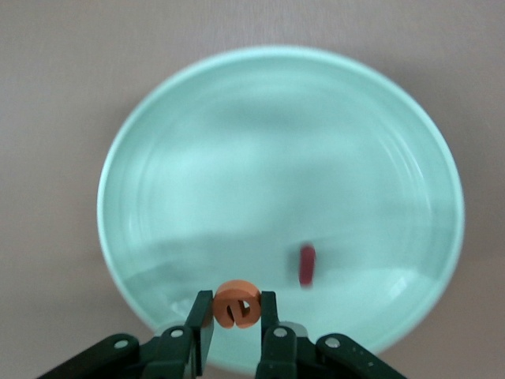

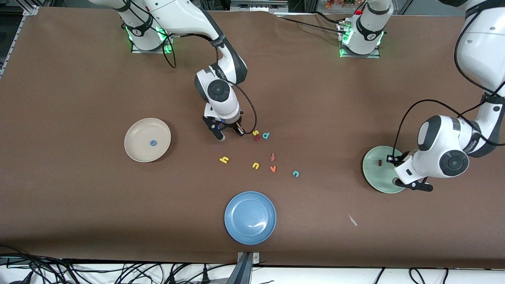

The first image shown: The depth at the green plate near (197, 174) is 17.4 cm.
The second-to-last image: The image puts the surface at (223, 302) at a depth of 14.8 cm.
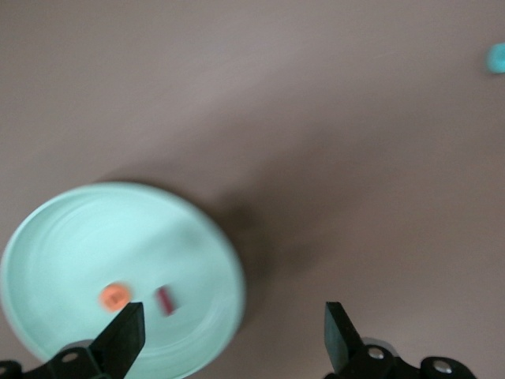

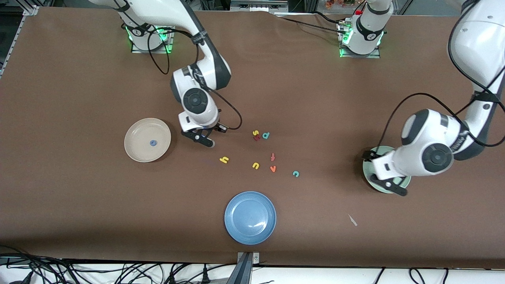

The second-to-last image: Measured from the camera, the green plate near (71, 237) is 26.1 cm away.
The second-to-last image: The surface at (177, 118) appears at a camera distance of 24.6 cm.
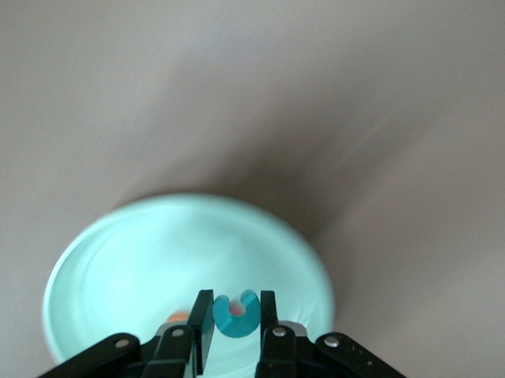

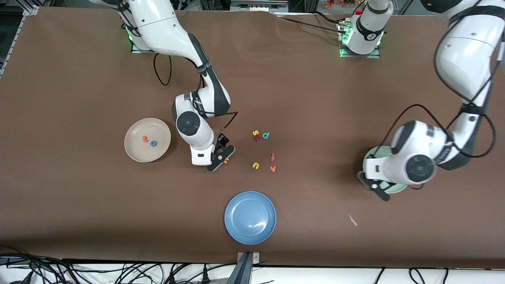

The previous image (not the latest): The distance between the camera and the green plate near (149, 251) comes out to 21.3 cm.
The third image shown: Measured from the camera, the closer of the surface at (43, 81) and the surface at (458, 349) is the surface at (43, 81).
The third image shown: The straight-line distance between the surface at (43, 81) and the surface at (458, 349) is 46.1 cm.
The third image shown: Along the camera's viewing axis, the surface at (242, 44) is 23.3 cm out.
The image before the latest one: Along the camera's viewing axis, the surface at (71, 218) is 20.8 cm out.
